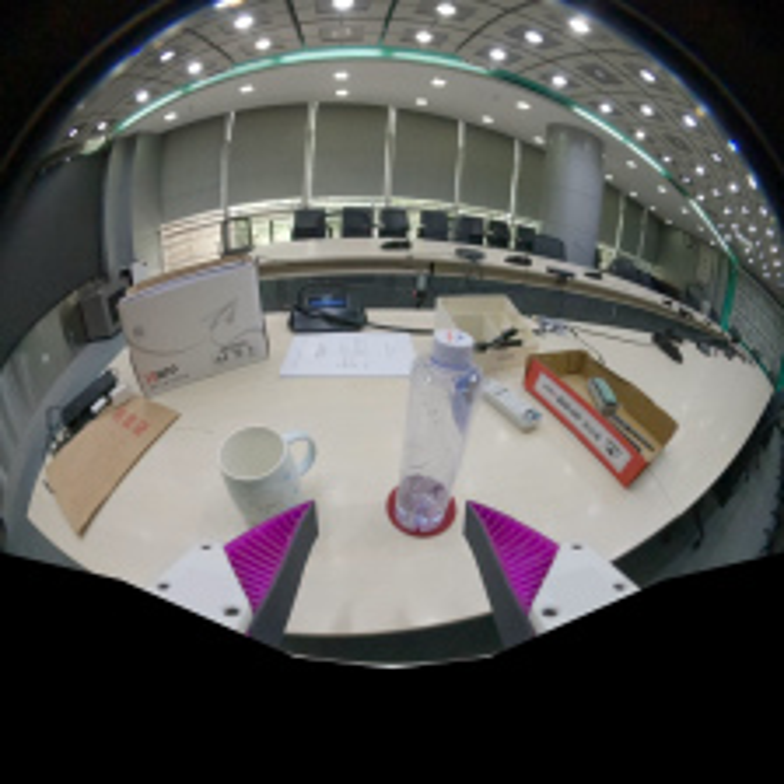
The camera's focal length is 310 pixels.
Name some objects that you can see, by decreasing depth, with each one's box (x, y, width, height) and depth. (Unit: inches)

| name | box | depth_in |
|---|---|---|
| black office chair | [514, 224, 22, 28] | 211.6 |
| black office chair | [486, 220, 25, 28] | 199.4 |
| black office chair | [455, 217, 28, 28] | 186.9 |
| black office chair | [416, 210, 32, 32] | 180.1 |
| black office chair | [378, 206, 32, 32] | 175.3 |
| black office chair | [343, 206, 31, 32] | 162.6 |
| black office chair | [290, 210, 42, 32] | 150.6 |
| black office chair | [606, 256, 48, 34] | 120.8 |
| black office chair | [532, 234, 35, 28] | 119.0 |
| black desk phone | [290, 284, 78, 48] | 30.9 |
| beige storage box | [434, 294, 105, 80] | 27.6 |
| white paper sheet | [280, 332, 136, 46] | 26.9 |
| white remote control | [483, 378, 59, 52] | 21.7 |
| red cardboard box | [525, 350, 154, 136] | 20.7 |
| white cardboard box | [119, 259, 151, 137] | 19.9 |
| white mug | [217, 427, 98, 98] | 13.9 |

